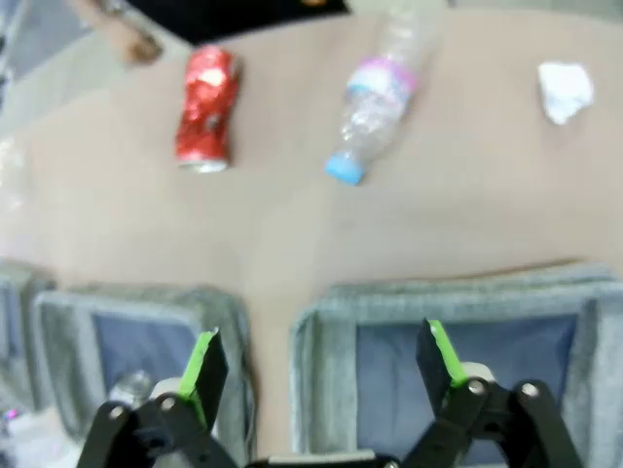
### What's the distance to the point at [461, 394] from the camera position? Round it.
9 centimetres

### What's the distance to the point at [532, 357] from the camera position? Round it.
26 centimetres

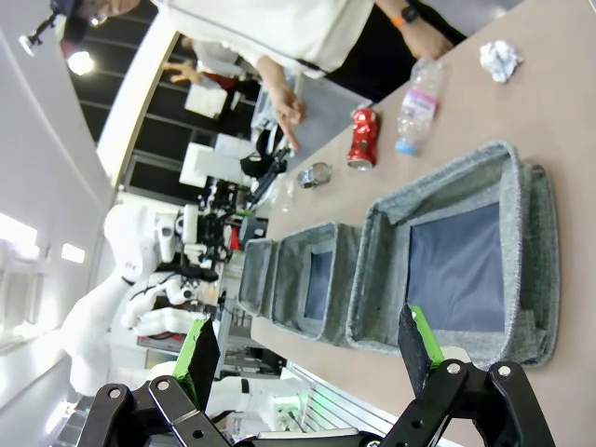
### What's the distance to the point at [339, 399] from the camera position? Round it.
84 centimetres

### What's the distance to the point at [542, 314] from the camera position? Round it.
27 centimetres

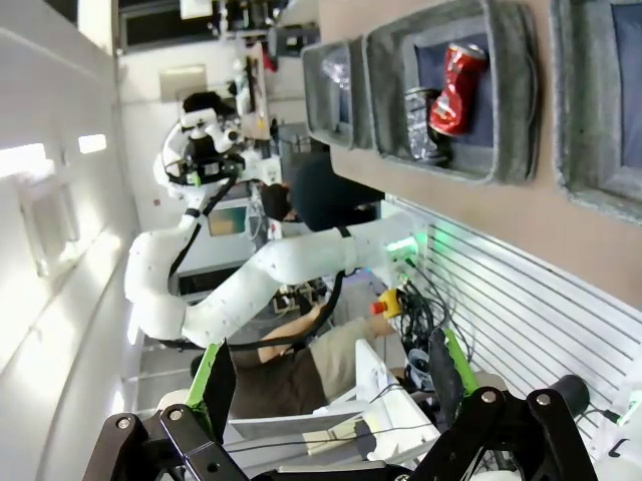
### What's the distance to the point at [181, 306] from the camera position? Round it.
81 centimetres

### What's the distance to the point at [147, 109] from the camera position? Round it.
476 centimetres

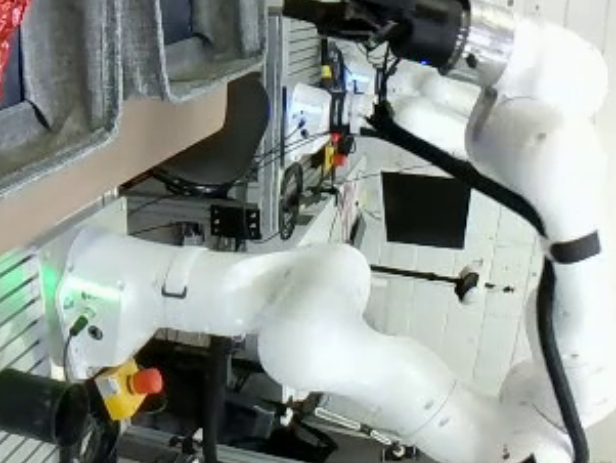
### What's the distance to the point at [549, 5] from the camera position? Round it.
323 centimetres

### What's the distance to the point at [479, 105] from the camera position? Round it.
73 centimetres

